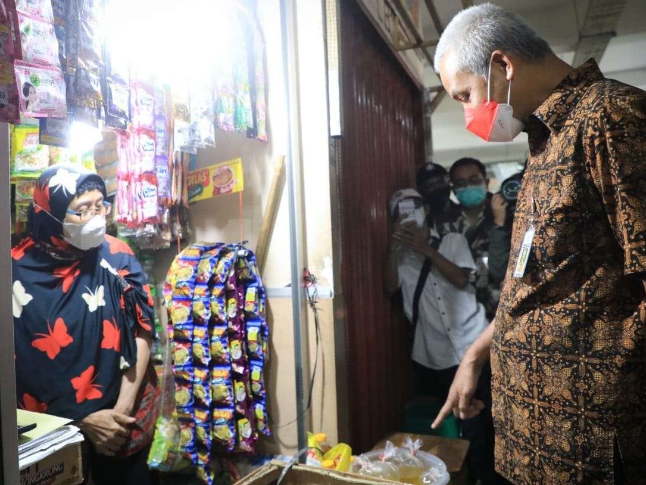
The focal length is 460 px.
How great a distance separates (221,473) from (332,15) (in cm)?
231

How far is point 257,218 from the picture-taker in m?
2.39

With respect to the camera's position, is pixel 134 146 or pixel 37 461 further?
pixel 134 146

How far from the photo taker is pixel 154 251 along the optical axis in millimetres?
2704

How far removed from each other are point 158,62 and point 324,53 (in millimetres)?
798

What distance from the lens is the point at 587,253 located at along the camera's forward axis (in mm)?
1161

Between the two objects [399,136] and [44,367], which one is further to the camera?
[399,136]

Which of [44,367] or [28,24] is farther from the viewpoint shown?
[44,367]

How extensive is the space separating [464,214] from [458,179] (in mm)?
262

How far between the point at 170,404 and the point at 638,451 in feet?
6.18

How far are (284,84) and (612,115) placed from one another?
1601 mm

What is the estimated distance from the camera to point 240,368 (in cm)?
210

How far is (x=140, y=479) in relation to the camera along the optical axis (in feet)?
7.06

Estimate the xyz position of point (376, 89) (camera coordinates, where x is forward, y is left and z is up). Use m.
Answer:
(3.27, -0.38, 1.08)

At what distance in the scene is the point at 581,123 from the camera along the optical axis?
1.14m

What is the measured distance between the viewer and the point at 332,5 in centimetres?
229

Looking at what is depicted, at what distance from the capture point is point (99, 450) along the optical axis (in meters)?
2.01

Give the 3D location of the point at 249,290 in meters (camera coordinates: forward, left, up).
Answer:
(2.20, 0.35, -0.23)

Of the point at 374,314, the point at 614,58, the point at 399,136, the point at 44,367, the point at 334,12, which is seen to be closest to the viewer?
the point at 44,367

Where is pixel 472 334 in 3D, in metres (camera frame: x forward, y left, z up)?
(2.96, -0.96, -0.59)

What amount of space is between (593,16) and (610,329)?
15.3 feet

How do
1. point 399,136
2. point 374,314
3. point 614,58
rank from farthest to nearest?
point 614,58, point 399,136, point 374,314

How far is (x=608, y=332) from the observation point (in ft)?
3.71
